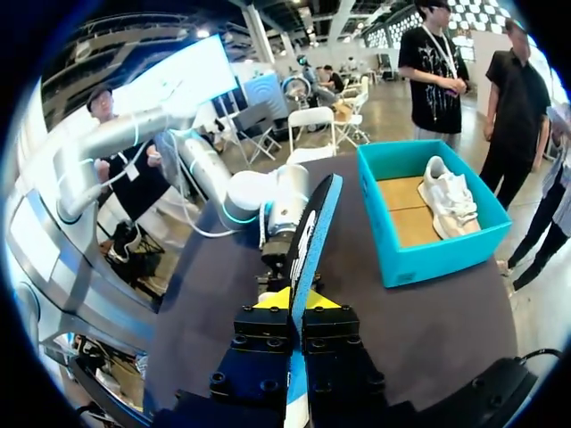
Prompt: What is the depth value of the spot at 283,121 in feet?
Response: 9.6 feet

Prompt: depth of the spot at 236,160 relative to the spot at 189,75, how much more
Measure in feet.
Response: 6.7 feet

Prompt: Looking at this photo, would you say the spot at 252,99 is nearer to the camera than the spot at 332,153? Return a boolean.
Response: false

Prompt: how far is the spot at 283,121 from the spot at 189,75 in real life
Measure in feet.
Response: 6.6 feet

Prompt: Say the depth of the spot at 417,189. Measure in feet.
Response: 1.6 feet

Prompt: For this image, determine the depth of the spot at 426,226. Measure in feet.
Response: 1.3 feet

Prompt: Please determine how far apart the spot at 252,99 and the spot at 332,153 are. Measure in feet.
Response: 6.7 feet

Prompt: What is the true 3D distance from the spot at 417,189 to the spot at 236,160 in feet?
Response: 10.4 feet

